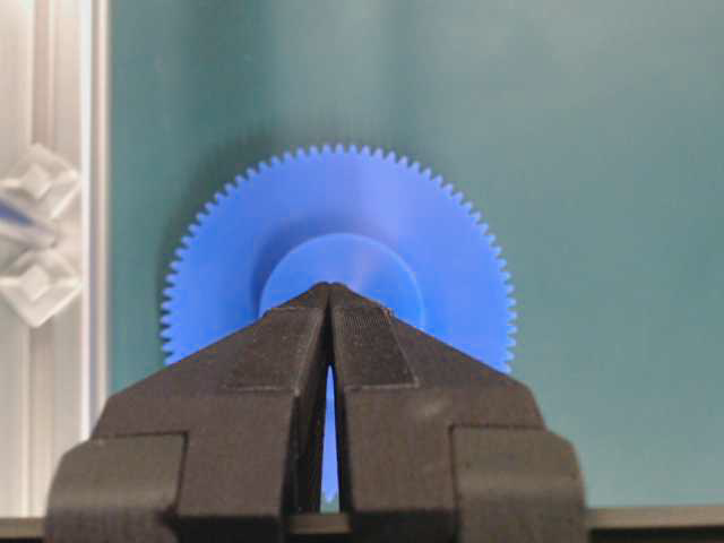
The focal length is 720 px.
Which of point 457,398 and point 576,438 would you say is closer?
point 457,398

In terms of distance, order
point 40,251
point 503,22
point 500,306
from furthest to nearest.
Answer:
1. point 503,22
2. point 500,306
3. point 40,251

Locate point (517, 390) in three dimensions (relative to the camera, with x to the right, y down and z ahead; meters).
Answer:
(0.022, 0.016, 0.095)

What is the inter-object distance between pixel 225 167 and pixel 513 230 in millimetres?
114

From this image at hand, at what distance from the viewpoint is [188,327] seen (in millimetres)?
255

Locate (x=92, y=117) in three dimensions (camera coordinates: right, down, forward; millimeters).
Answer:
(-89, -52, 249)

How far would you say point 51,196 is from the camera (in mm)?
237

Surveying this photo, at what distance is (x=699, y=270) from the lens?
0.284 metres

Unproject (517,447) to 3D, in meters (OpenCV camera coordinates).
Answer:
(0.019, 0.021, 0.083)

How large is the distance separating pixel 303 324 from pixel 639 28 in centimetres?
23.6

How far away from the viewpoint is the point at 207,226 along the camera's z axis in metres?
0.262

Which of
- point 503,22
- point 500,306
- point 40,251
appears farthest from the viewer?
point 503,22

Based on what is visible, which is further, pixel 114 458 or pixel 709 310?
pixel 709 310

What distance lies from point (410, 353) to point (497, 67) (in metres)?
0.207

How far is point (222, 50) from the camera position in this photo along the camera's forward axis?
0.930ft

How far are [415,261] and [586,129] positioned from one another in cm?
9.2

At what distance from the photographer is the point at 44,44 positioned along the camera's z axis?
0.832 ft

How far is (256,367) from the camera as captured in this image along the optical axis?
108 millimetres

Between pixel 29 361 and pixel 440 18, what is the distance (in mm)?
202

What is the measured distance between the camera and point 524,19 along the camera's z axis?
11.56 inches

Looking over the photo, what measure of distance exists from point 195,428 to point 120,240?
19.5 centimetres

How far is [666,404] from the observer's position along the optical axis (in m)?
0.276
